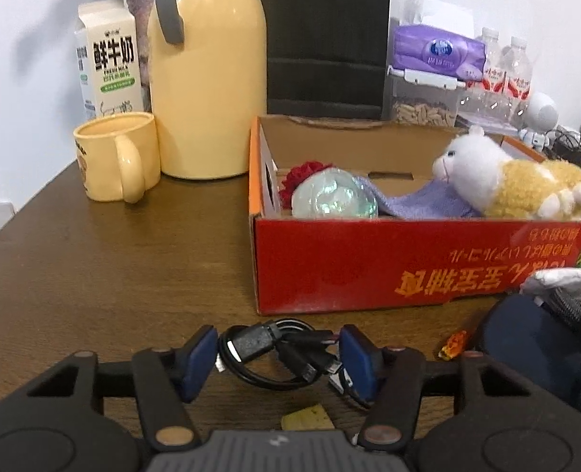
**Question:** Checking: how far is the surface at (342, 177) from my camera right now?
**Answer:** 256 mm

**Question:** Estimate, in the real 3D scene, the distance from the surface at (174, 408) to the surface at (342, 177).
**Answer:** 214 mm

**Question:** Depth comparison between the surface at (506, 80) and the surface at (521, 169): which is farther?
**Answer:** the surface at (506, 80)

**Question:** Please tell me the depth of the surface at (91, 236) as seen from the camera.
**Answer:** 295 mm

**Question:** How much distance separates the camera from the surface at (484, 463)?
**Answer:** 45 mm

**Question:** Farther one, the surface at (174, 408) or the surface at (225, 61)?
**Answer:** the surface at (225, 61)

